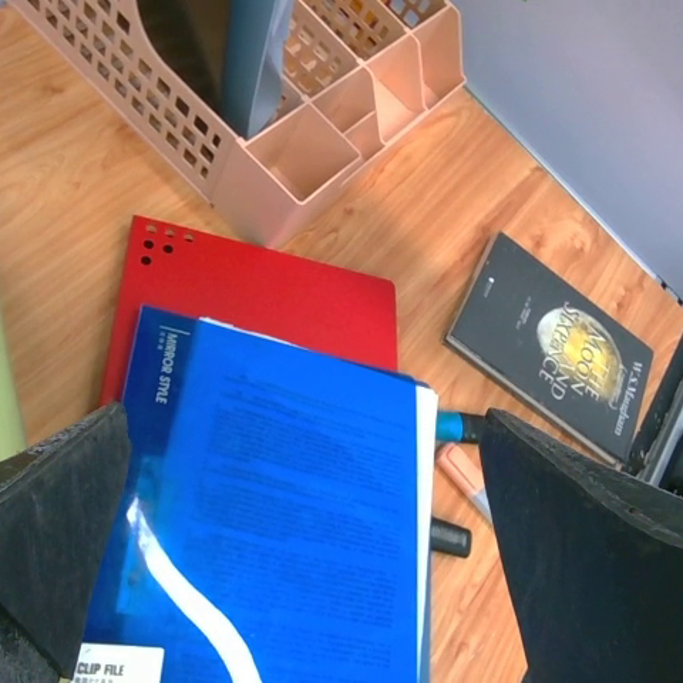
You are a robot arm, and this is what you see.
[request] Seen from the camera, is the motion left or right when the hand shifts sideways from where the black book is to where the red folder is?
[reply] left
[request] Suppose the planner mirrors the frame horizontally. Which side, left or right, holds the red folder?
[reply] right
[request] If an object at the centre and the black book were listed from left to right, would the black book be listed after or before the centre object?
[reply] after
